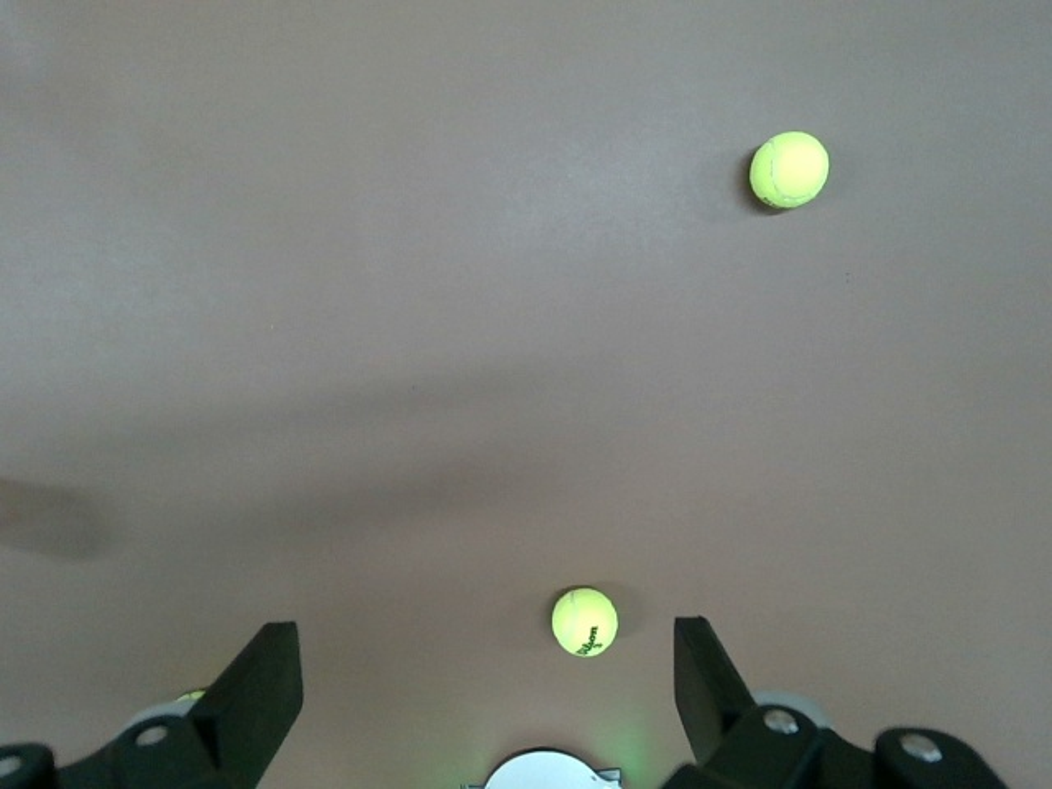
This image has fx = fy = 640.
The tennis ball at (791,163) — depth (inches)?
~21.8 in
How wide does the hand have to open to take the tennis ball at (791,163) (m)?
~0.065 m
